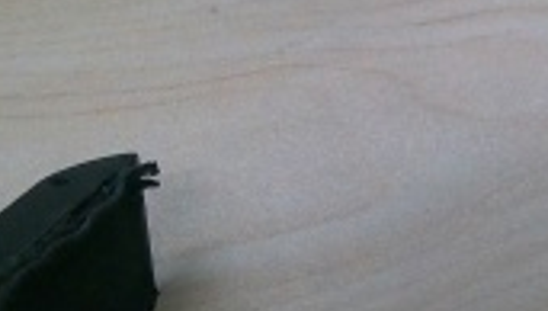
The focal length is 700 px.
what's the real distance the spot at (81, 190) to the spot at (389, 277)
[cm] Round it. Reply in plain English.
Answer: Somewhere around 4 cm.
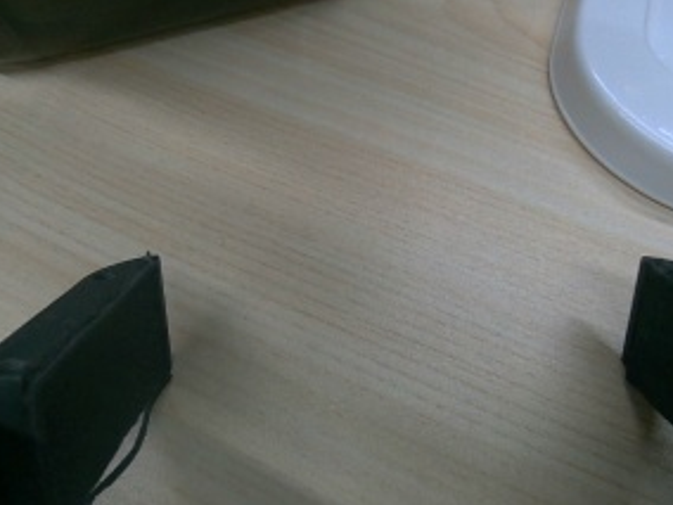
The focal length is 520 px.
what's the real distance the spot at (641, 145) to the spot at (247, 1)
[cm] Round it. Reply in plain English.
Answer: Somewhere around 11 cm.
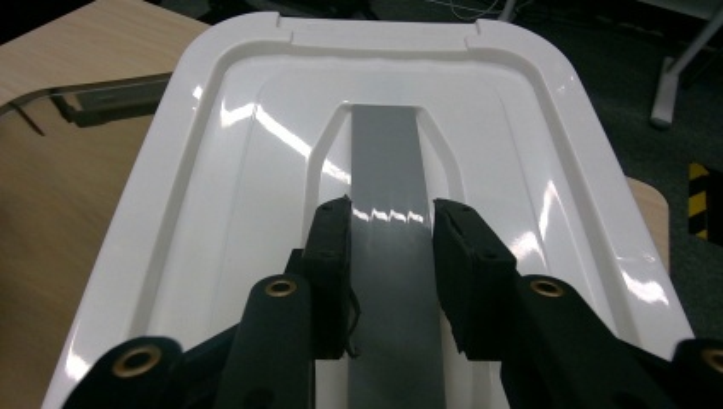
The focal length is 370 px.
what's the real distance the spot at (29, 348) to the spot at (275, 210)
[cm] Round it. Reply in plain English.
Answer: Somewhere around 25 cm.
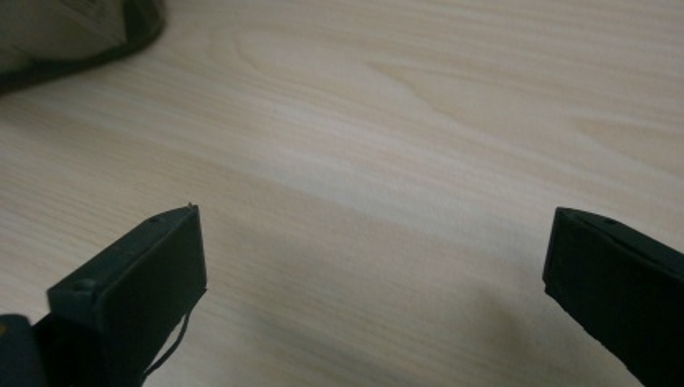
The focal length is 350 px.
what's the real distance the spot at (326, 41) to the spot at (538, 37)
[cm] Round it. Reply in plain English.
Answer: Somewhere around 10 cm.
